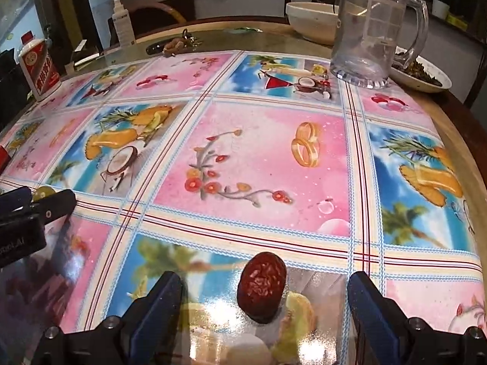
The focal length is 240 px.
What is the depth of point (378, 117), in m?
0.198
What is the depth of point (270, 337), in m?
0.102
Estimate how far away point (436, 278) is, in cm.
11.0
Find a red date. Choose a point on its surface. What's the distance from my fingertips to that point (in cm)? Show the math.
Where the fingertips would meet: pixel (265, 276), depth ≈ 12.9 cm
Red date: pixel (263, 290), depth ≈ 10.1 cm
Ahead = object depth - fingertip depth = 10.1 - 12.9 = -2.8 cm
Right of the fingertips ≈ -0.1 cm
Down from the fingertips ≈ -0.2 cm
Straight-line distance = sqrt(ahead^2 + right^2 + down^2) = sqrt((-2.8)^2 + (-0.1)^2 + (-0.2)^2) = 2.8 cm
